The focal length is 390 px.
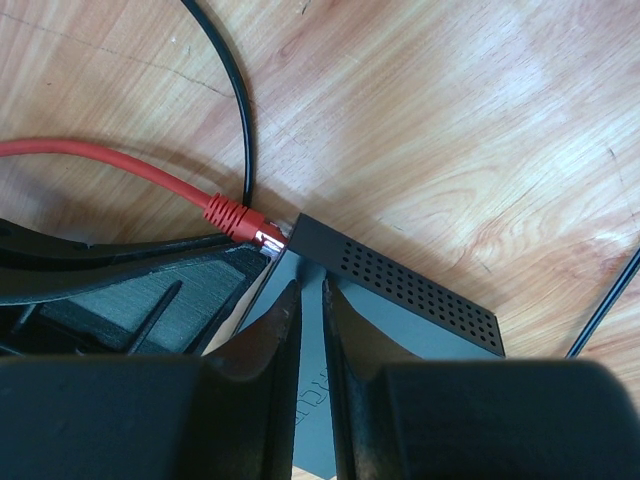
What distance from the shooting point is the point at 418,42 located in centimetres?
11.7

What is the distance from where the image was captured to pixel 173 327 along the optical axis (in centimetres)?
15.6

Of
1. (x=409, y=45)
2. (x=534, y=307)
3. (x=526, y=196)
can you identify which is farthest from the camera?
(x=534, y=307)

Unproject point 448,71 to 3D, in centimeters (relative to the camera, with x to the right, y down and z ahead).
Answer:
(4.1, -5.2, 12.0)

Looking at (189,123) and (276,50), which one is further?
(189,123)

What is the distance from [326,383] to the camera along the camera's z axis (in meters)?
0.179

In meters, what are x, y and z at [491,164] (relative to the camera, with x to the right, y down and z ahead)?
(0.061, -0.026, 0.135)

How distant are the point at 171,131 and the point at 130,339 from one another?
0.084m

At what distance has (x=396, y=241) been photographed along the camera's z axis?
0.529 feet

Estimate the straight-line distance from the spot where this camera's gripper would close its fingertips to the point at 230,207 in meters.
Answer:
0.046

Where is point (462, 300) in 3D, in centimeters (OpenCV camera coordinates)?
(6.4, 2.7, 16.7)

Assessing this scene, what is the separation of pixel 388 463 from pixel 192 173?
142mm

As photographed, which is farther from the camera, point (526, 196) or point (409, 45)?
point (526, 196)

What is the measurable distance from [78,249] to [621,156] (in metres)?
0.208

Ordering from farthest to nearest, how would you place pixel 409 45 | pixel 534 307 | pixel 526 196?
pixel 534 307, pixel 526 196, pixel 409 45

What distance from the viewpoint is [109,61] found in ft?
0.455

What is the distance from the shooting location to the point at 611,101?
116 mm

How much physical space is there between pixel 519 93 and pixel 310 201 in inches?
3.22

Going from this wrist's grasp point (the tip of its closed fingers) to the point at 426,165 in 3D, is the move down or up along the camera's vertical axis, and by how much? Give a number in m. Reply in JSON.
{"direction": "up", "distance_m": 0.047}

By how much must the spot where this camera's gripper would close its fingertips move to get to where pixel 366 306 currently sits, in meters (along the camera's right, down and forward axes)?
(0.021, 0.006, 0.000)

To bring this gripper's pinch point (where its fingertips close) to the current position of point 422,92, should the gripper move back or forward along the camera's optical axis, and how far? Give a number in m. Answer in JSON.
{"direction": "back", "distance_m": 0.024}

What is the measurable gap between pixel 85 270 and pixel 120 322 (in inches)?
1.13

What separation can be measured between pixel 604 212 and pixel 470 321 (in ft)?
0.207

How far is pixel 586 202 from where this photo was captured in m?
0.136

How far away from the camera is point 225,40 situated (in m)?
0.127

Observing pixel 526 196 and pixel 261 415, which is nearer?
pixel 261 415

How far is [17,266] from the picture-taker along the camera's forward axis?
0.494 ft
